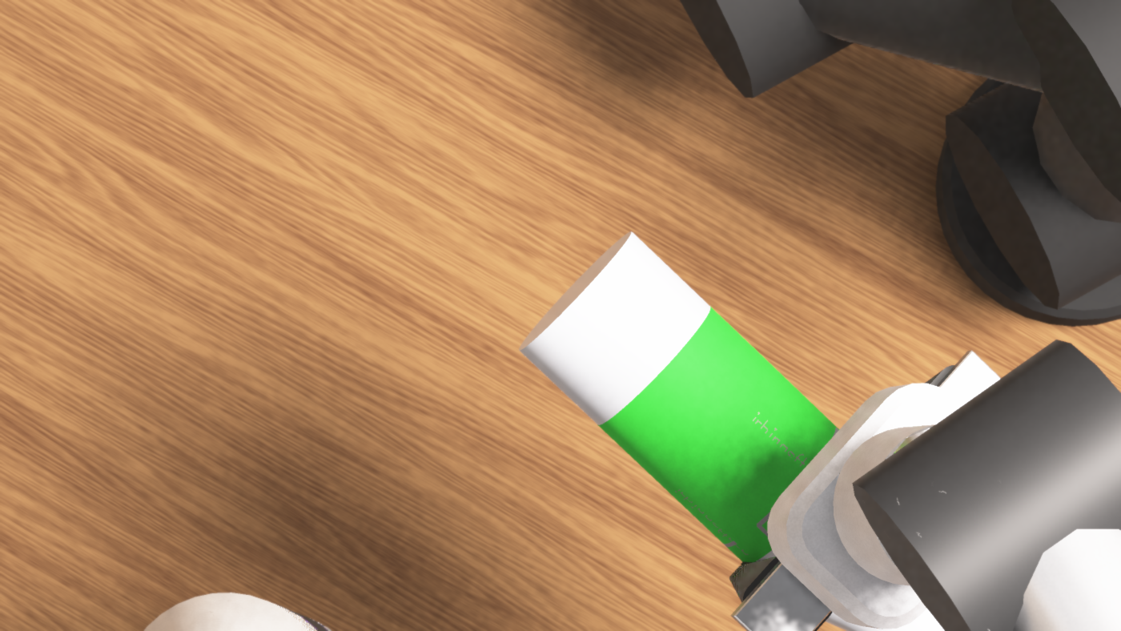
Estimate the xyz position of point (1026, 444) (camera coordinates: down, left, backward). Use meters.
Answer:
(0.036, -0.130, -0.900)

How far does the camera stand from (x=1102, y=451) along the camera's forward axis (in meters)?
0.90

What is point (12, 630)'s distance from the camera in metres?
1.56

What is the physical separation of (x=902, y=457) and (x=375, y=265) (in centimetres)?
69.1

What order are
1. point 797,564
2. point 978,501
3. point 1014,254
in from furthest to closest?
point 1014,254 → point 797,564 → point 978,501

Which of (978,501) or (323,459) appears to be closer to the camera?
(978,501)

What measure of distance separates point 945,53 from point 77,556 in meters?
0.51

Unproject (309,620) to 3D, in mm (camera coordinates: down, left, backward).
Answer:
(137, 113, -1449)

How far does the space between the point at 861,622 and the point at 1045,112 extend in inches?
16.04

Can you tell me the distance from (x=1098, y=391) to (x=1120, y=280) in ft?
2.14

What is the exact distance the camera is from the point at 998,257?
1544mm

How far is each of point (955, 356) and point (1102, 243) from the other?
0.496 ft

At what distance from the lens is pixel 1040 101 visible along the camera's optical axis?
1439 mm

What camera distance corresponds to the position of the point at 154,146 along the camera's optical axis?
1588mm

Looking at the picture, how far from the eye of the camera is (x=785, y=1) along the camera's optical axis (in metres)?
1.38

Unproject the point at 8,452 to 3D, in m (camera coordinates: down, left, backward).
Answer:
(0.066, 0.268, -1.570)

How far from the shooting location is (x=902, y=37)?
4.379 ft

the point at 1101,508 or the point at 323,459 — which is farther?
the point at 323,459

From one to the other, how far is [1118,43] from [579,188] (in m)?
0.45

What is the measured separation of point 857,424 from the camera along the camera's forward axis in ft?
3.48

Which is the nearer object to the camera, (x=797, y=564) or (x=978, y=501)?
(x=978, y=501)

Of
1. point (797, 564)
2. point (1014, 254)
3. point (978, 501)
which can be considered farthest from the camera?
point (1014, 254)

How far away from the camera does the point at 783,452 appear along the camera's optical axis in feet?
3.82
